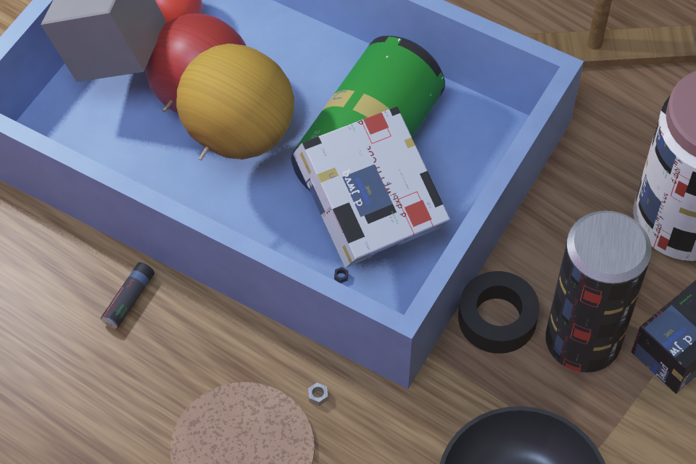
How distant is the box @ (370, 186) from the nut @ (341, 271) (centimetres)?
8.3
i need the depth for the battery @ (127, 295)
I need it in centimetres.
108.3
What depth would a depth sensor at the camera report for the nut @ (341, 271) (centimetres)?
110.2
What's the as-the-crow-flies distance from the battery @ (127, 295) to the point at (334, 230) (centimetres)?
15.6
Guess how far the point at (493, 85) is from the lens. I need it in centimetres.
117.0
Estimate the distance from the camera to the point at (98, 27). I need it in centimetres.
108.3
How far off is the box @ (370, 186) from whoever took this picture (centimetres)?
104.8
